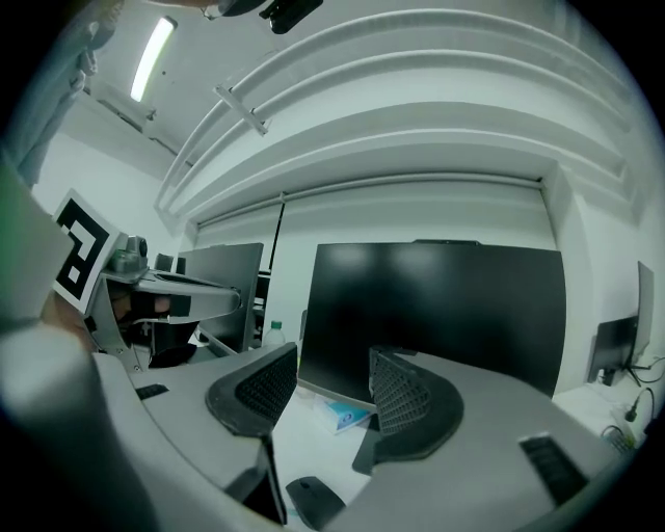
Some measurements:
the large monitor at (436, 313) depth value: 222mm
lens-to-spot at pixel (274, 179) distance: 954mm
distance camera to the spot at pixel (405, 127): 644mm
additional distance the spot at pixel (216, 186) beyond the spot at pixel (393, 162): 551mm
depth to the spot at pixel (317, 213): 971mm
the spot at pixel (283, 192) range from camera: 1080mm
